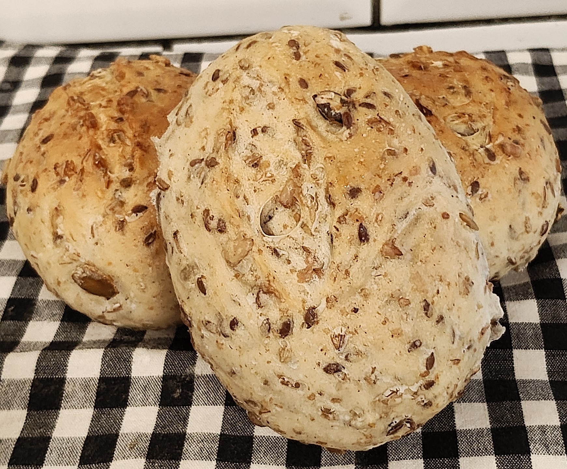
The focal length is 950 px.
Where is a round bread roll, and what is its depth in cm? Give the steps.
Pixel: (321, 241)
Endpoints: (248, 41), (395, 437)
Apparent span = √((395 − 248)² + (437 − 41)²) = 422 px
Actual span ≈ 12.0 cm
Distance from the camera = focal length × actual span ÷ apparent span = 950 × 12.0 ÷ 422 = 27.0 cm
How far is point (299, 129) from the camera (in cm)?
26.6
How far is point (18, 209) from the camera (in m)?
0.324
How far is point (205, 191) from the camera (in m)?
0.269
